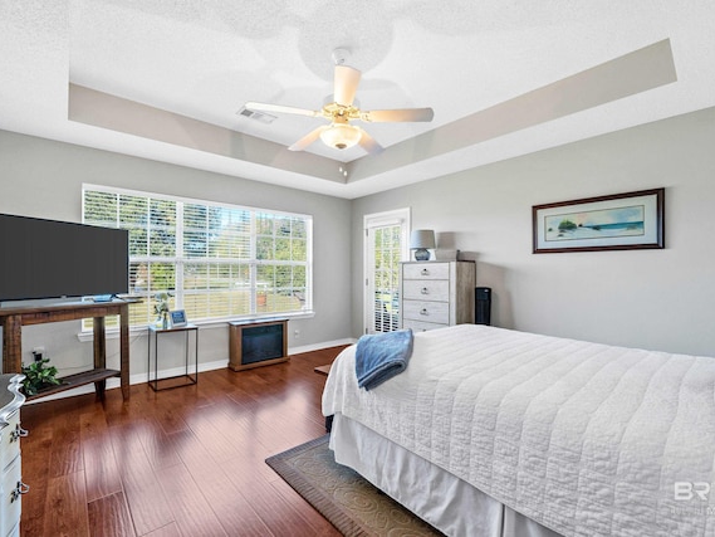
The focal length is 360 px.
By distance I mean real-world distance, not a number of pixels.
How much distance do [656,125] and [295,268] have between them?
426cm

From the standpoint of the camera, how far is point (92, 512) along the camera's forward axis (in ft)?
5.94

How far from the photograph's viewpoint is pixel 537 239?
144 inches

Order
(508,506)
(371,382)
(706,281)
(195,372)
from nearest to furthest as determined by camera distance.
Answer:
(508,506) → (371,382) → (706,281) → (195,372)

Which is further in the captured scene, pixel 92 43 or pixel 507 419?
pixel 92 43

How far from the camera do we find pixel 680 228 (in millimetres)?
2834

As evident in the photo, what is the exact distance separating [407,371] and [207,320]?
3.25 meters

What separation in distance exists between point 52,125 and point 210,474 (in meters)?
3.11

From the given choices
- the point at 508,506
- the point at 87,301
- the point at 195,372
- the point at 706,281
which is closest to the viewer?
the point at 508,506

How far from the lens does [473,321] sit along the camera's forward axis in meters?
3.98

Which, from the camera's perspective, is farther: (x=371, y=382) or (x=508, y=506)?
(x=371, y=382)

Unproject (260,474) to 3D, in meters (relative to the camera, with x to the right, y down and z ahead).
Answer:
(-0.59, 1.25, 2.16)

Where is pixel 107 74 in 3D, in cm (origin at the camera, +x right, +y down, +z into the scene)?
(-193, -149, 273)

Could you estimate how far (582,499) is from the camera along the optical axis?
1172 mm

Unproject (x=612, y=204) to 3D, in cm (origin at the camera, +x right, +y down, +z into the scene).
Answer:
(225, -57, 316)

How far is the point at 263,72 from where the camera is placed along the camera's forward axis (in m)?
2.69

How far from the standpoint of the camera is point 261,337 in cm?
456

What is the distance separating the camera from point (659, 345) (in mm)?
2939

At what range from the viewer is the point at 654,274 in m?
2.96

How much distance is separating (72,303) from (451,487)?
134 inches

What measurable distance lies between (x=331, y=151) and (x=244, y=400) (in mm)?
3009

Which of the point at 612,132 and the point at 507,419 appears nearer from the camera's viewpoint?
the point at 507,419

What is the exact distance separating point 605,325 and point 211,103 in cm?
408
